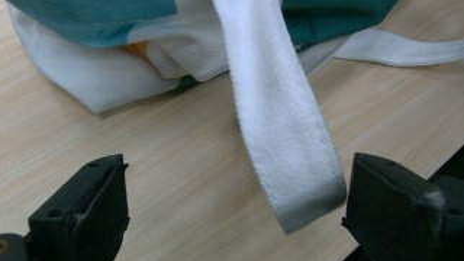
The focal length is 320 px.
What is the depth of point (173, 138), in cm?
18.3
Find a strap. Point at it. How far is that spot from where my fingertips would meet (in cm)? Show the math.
Where the fingertips would meet: at (240, 170), depth ≈ 11.4 cm
Strap: at (289, 144), depth ≈ 9.9 cm
Ahead = object depth - fingertip depth = 9.9 - 11.4 = -1.5 cm
Right of the fingertips ≈ 1.4 cm
Down from the fingertips ≈ -0.9 cm
Distance = √(ahead² + right² + down²) = √((-1.5)² + 1.4² + (-0.9)²) = 2.2 cm
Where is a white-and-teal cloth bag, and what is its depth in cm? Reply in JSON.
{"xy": [131, 36], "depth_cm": 13.9}
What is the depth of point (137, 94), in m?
0.180
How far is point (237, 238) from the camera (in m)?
0.165
